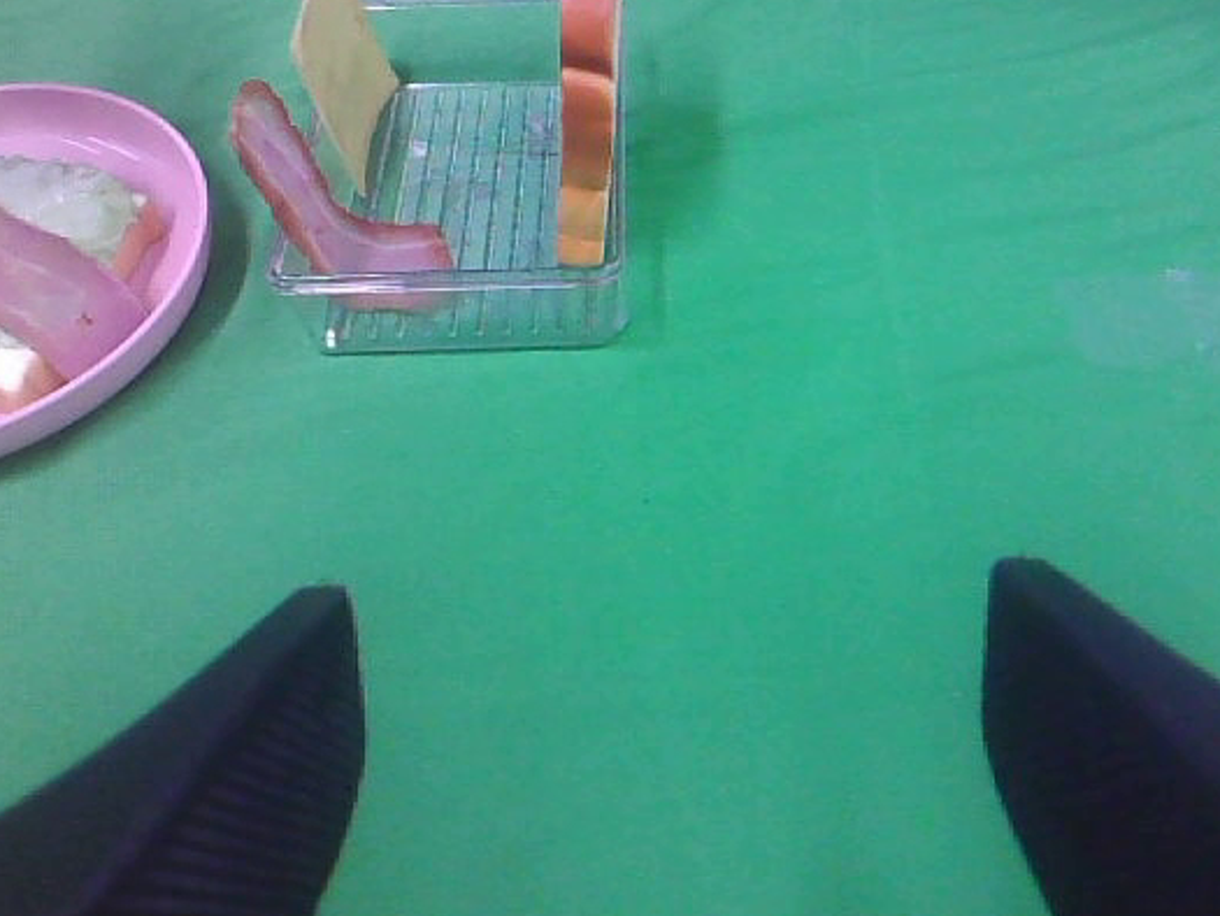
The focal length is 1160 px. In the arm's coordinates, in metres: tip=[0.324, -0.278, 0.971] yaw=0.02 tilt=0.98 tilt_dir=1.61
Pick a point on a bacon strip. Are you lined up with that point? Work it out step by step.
Bacon strip: pixel (17, 275)
Spot straight below the gripper: below the image
Offset right in the image ~ -0.246 m
Offset up in the image ~ 0.244 m
Image right, in the arm's axes = (cos(yaw), sin(yaw)) = (cos(0.02), sin(0.02)) = (1.000, 0.020)
Image up, in the arm's axes = (-sin(yaw), cos(yaw)) = (-0.020, 1.000)
Move = offset right * image right + offset up * image up = -0.246 * (1.000, 0.020) + 0.244 * (-0.020, 1.000) = (-0.251, 0.239) m
Target = tip + move = (0.324, -0.278) + (-0.251, 0.239) = (0.073, -0.039) m
Distance to move = sqrt((-0.251)**2 + 0.239**2) = 0.347 m
Lined up (within 0.02 m)? 0.347 >= 0.02, so no
